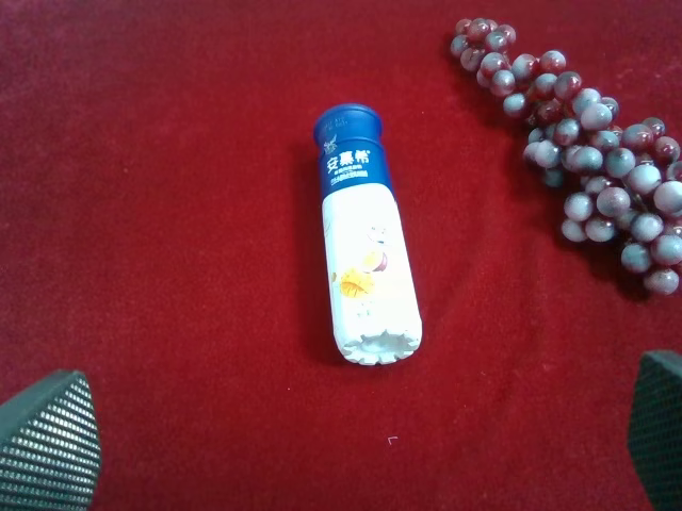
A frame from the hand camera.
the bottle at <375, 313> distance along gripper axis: 0.211 metres
